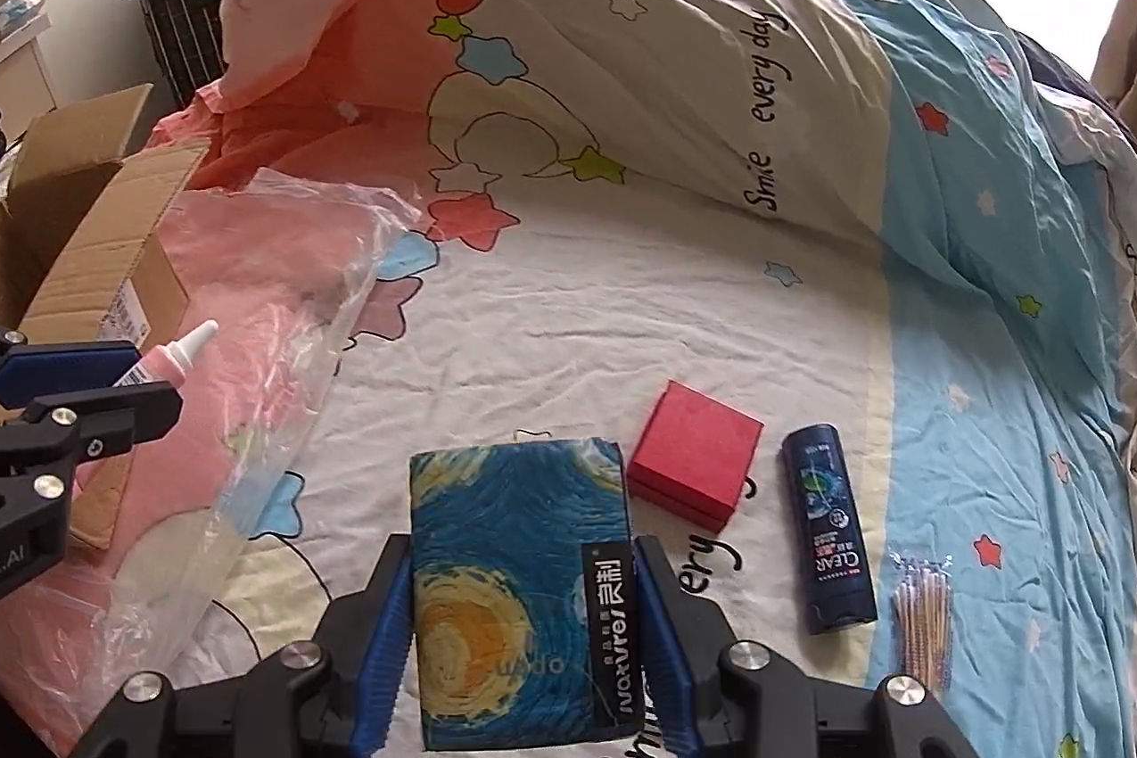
How wide do my fingers need to spread to hold the blue swirl-print tissue pack?
[a] 14 centimeters
[b] 26 centimeters
[c] 4 centimeters
[d] 8 centimeters
[c]
checking depth order, the bed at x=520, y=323 or the dark blue bottle nearer the camera?
[a] the bed
[b] the dark blue bottle
[b]
